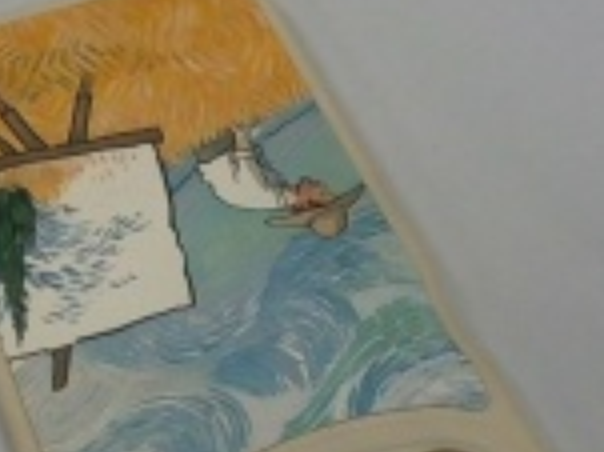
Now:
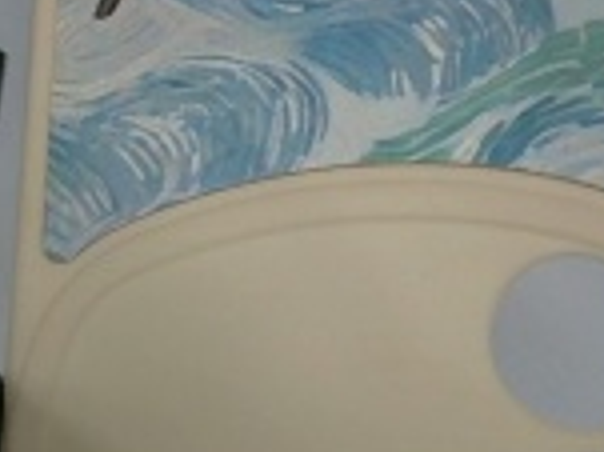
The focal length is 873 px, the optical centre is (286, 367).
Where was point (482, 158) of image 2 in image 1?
moved
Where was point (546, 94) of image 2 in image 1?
moved
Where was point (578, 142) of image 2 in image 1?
moved
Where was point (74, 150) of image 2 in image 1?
moved
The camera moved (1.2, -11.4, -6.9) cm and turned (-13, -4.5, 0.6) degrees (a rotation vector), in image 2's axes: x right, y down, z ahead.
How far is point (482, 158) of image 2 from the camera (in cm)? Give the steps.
Match in image 1: it moved, so can't triangulate
Estimated depth: about 8.1 cm
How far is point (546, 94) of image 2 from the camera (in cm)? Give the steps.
Match in image 1: it moved, so can't triangulate
Estimated depth: about 8.2 cm
